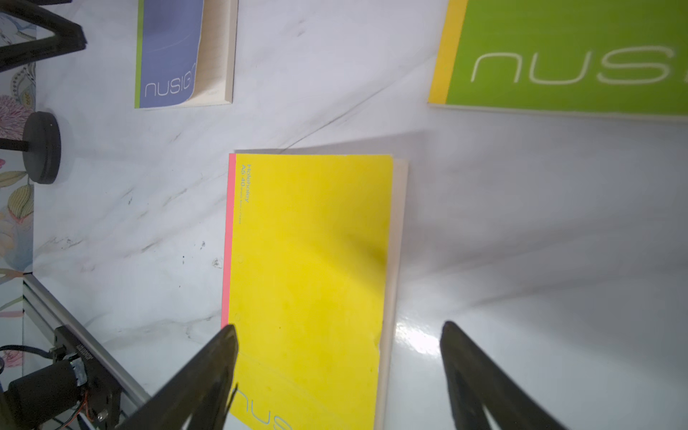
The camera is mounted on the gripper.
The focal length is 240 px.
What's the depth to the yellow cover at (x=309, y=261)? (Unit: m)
0.16
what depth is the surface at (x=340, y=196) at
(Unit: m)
0.15
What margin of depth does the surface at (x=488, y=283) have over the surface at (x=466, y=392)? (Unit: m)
0.04
